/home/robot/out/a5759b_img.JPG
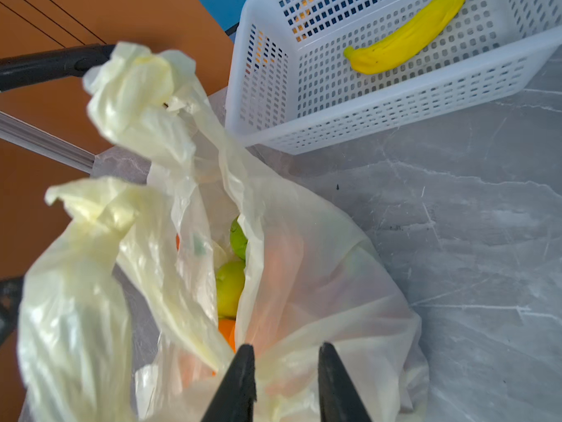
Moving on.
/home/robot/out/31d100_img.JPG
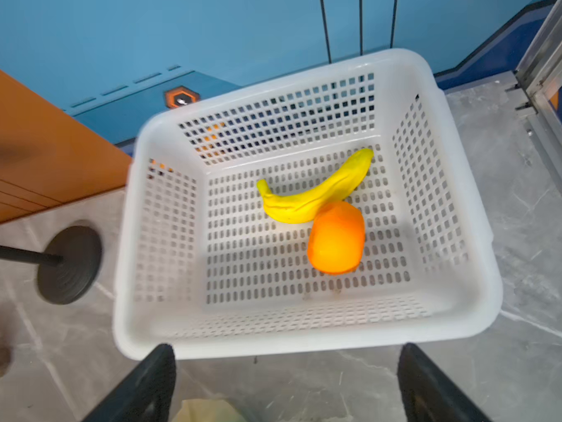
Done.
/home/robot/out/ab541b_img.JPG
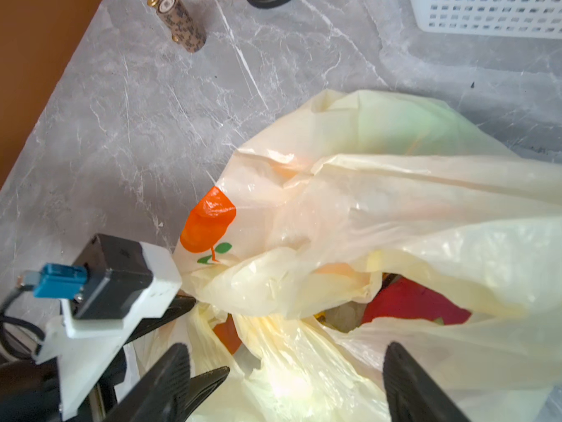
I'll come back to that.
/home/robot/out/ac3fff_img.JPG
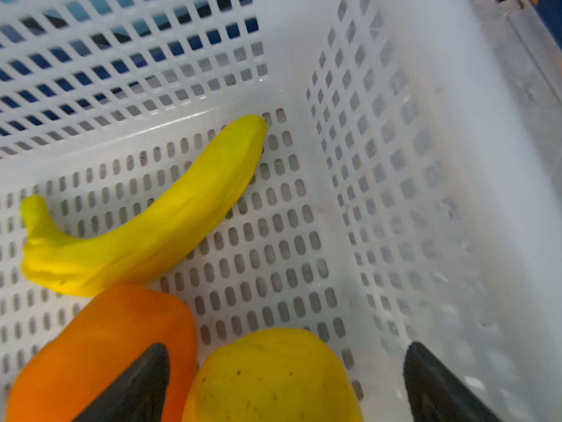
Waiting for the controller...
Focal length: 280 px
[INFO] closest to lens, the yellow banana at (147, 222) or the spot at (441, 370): The spot at (441, 370).
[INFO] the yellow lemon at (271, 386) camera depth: 98 mm.
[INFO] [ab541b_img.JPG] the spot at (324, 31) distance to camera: 374 mm.
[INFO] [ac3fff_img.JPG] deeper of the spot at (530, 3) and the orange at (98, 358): The spot at (530, 3).
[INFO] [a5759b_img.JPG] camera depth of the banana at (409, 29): 317 mm.
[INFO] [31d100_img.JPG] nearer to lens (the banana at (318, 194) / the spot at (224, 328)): The spot at (224, 328).
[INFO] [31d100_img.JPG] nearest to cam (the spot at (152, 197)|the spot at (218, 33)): The spot at (218, 33).
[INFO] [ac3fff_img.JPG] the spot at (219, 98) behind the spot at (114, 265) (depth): 38 mm.
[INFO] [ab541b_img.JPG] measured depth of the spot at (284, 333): 220 mm.
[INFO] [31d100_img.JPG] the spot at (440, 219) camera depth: 262 mm.
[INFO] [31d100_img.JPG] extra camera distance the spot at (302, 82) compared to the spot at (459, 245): 75 mm.
